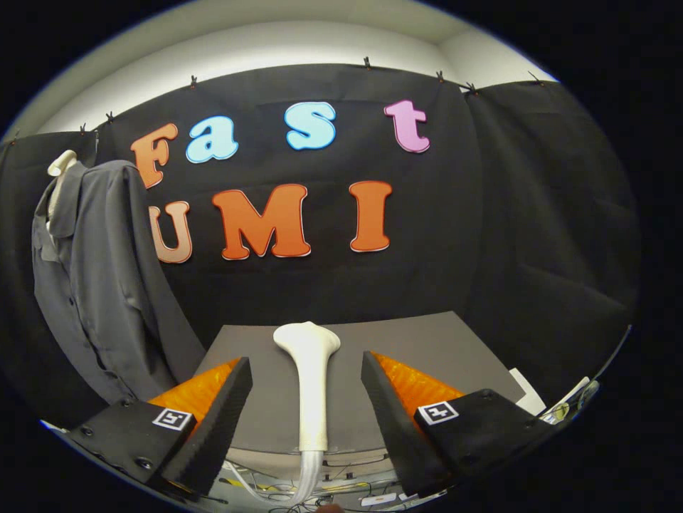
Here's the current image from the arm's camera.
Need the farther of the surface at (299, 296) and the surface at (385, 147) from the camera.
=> The surface at (299, 296) is more distant.
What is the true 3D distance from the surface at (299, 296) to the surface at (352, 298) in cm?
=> I'd say 25.1 cm.
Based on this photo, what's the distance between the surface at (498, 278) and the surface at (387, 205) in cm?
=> The distance is about 72.8 cm.
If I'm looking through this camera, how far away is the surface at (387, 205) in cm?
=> It's about 97.7 cm away.
